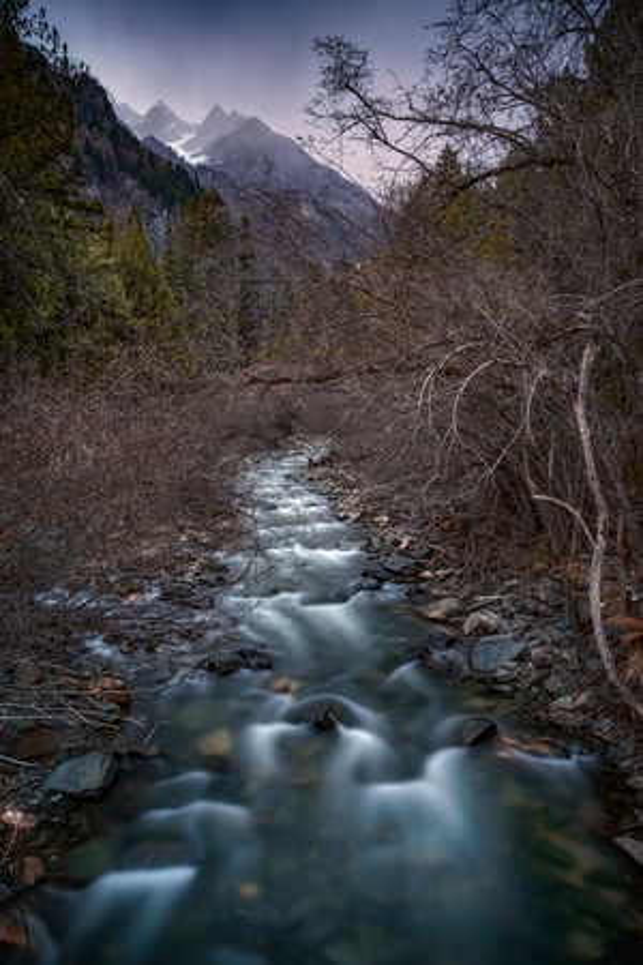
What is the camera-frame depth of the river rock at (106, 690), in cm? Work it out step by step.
Edges: (87, 684), (132, 701)
Actual span across the line of sight ≈ 33.8 cm
Span in the image = √((132 - 87)² + (701 - 684)²) = 48 px
Focal length ≈ 640 px
Depth = focal length · actual span / span in the image = 640 · 33.8 / 48 = 450.7 cm
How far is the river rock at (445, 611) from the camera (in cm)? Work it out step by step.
Edges: (424, 616), (461, 604)
Actual span across the line of sight ≈ 38.0 cm
Span in the image = √((461 - 424)² + (616 - 604)²) = 39 px
Depth = focal length · actual span / span in the image = 640 · 38.0 / 39 = 623.6 cm
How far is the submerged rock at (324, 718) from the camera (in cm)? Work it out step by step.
Edges: (307, 721), (337, 721)
Actual span across the line of sight ≈ 22.1 cm
Span in the image = 337 - 307 = 30 px
Depth = focal length · actual span / span in the image = 640 · 22.1 / 30 = 471.5 cm
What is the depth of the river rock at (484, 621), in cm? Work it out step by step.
Edges: (462, 627), (502, 626)
Actual span across the line of sight ≈ 35.8 cm
Span in the image = √((502 - 462)² + (627 - 626)²) = 40 px
Depth = focal length · actual span / span in the image = 640 · 35.8 / 40 = 572.8 cm
